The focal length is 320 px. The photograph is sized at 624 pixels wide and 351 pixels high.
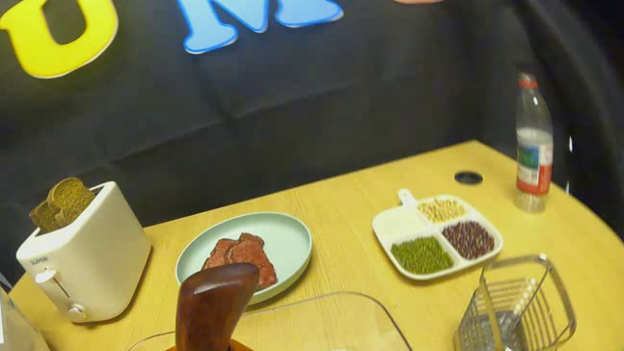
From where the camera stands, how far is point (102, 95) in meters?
0.535

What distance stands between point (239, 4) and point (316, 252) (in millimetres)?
547

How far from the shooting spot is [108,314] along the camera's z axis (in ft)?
1.097

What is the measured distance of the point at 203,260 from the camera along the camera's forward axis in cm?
44.6

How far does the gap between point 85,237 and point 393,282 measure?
403 mm

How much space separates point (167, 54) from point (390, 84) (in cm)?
46.9

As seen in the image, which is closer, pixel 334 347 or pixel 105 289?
pixel 334 347

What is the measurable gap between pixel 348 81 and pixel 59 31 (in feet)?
2.104

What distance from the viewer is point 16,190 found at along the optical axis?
54.0cm

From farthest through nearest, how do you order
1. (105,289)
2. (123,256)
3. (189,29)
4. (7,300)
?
(189,29) → (123,256) → (105,289) → (7,300)

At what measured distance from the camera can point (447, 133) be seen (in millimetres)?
716

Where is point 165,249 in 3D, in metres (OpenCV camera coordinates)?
(-0.270, 0.157, 0.519)

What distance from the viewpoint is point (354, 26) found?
1.963ft

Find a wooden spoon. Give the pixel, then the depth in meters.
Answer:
(210, 337), 0.090 meters

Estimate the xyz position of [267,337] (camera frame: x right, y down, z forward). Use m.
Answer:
(-0.037, 0.199, 0.298)

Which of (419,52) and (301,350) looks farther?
(419,52)

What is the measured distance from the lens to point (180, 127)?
23.65 inches

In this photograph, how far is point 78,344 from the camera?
11.26 inches
